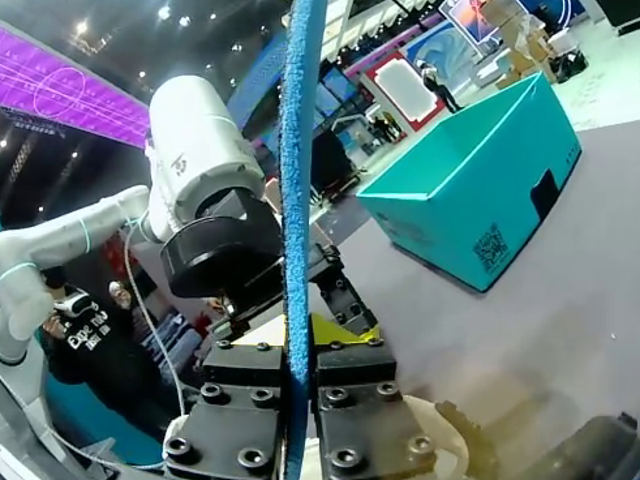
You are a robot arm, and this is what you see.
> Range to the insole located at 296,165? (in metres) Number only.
0.070
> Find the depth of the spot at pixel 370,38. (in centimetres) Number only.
696.8
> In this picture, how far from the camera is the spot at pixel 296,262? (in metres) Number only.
0.079
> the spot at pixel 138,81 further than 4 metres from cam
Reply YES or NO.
YES
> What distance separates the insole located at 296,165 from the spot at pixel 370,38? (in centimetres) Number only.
949.1
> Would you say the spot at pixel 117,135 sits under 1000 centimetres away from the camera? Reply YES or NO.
YES
